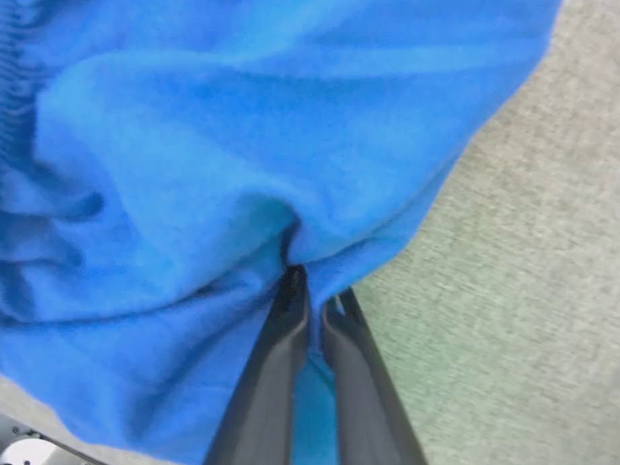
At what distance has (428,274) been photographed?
10.1 cm

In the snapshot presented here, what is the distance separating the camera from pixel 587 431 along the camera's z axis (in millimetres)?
108

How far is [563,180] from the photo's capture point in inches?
3.82

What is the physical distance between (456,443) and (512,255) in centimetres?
6.6

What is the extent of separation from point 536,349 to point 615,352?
0.092ft

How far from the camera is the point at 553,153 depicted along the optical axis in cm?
9.6

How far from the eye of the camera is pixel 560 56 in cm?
9.4

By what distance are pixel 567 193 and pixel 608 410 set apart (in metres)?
0.08

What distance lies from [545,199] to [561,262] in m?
0.02

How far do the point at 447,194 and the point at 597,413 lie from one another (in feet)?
0.30

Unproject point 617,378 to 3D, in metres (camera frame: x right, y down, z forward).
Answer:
(0.103, 0.049, 0.105)

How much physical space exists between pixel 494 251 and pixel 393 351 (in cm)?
4.4

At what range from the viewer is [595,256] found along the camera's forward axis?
0.10 metres

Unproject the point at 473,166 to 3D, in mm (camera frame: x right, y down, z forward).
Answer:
(48, -20, 96)

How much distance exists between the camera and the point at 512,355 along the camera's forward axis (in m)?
0.10

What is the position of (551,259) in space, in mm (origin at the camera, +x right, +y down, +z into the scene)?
(74, 8, 100)

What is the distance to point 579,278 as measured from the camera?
0.330ft

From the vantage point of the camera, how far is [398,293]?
10.2 centimetres
